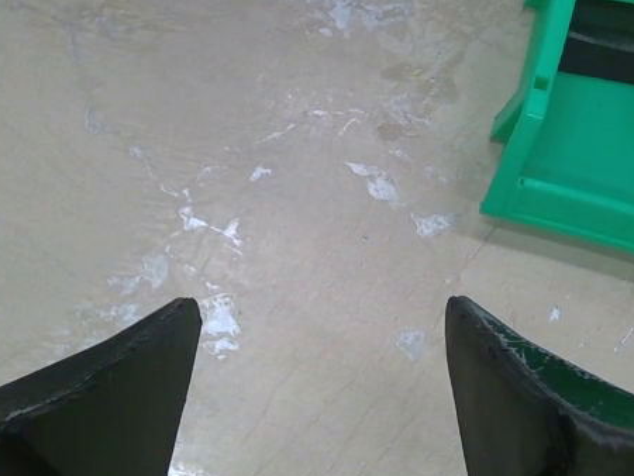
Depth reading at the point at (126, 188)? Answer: 33.4 cm
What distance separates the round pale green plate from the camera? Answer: Can't see any round pale green plate
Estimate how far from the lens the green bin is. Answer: 31.7 cm
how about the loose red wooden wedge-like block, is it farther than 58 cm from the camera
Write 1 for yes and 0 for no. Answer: No loose red wooden wedge-like block in view
